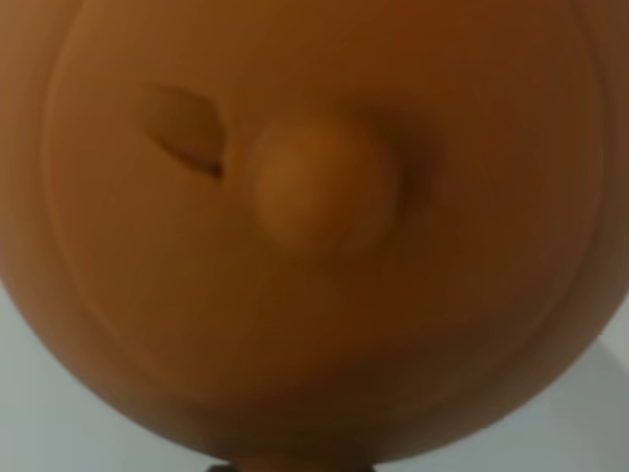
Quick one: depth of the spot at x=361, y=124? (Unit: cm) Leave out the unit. 8.8
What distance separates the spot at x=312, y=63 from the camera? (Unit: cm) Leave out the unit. 8.7
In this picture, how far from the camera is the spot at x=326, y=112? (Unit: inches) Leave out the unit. 3.4
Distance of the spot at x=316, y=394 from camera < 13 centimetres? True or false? true
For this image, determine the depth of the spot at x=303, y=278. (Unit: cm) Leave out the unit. 9.3
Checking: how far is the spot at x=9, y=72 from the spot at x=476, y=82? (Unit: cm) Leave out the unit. 4.8
